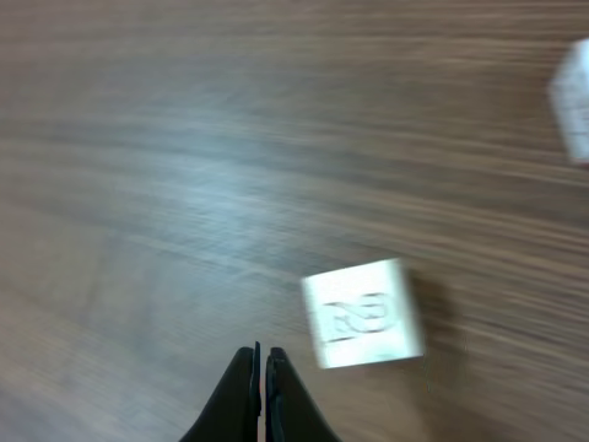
what depth is the point at (x=490, y=354) at
No need to be exact. Reply in plain English. -> The depth is 0.14 m.
Give me the range from the camera to the point at (x=264, y=49). No need to be exact. Reply in plain English. -> Maybe 0.19 m.
whats closer to the camera the point at (x=71, y=166) or the point at (x=311, y=357)
Reply in plain English. -> That would be the point at (x=311, y=357).
